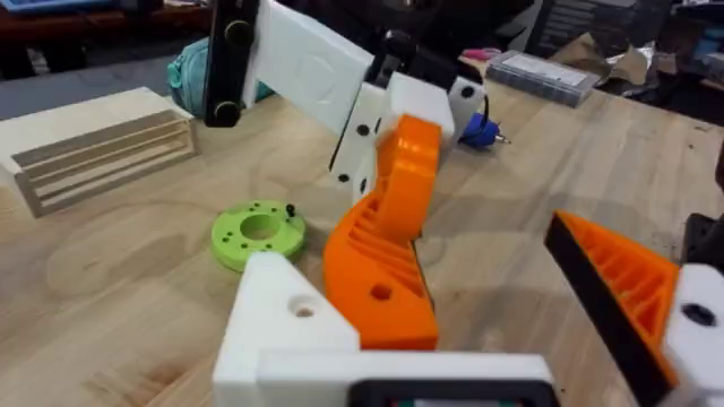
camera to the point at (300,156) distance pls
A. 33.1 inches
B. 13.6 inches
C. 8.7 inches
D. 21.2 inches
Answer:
D
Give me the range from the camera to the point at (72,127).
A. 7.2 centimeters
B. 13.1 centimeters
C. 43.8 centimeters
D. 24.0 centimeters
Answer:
C
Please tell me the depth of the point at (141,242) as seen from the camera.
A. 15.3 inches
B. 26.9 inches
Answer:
A
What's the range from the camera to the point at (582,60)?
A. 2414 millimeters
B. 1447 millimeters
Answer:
B
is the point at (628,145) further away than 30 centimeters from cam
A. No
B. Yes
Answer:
B
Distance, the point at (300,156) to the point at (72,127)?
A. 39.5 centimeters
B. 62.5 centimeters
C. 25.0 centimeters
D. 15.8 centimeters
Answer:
C
